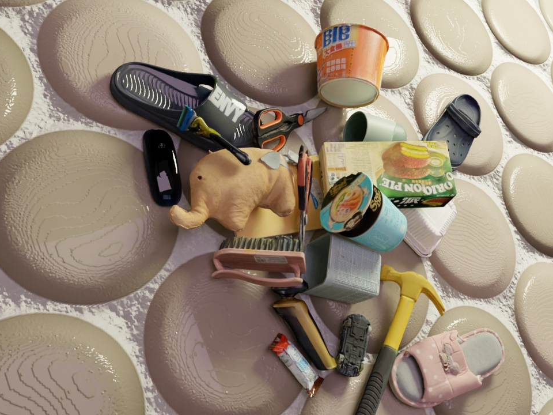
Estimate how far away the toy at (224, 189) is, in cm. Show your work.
Edge pixels: (172, 206), (296, 206)
Actual size across the line of sight ≈ 20.0 cm
Size in the image = 296 - 172 = 124 px
Focal length ≈ 530 px
Depth = focal length · actual size / size in the image = 530 · 20.0 / 124 = 85.5 cm
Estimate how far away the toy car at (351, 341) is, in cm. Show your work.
Edge pixels: (359, 314), (346, 376)
Actual size across the line of sight ≈ 10.6 cm
Size in the image = √((359 - 346)² + (376 - 314)²) = 63 px
Depth = focal length · actual size / size in the image = 530 · 10.6 / 63 = 89.2 cm
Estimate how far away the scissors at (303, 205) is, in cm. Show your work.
Edge pixels: (302, 145), (302, 252)
Actual size across the line of sight ≈ 18.1 cm
Size in the image = 252 - 145 = 107 px
Depth = focal length · actual size / size in the image = 530 · 18.1 / 107 = 89.7 cm
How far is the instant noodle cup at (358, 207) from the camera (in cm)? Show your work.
Edge pixels: (325, 195), (407, 230)
Actual size across the line of sight ≈ 14.8 cm
Size in the image = √((407 - 325)² + (230 - 195)²) = 89 px
Depth = focal length · actual size / size in the image = 530 · 14.8 / 89 = 88.1 cm
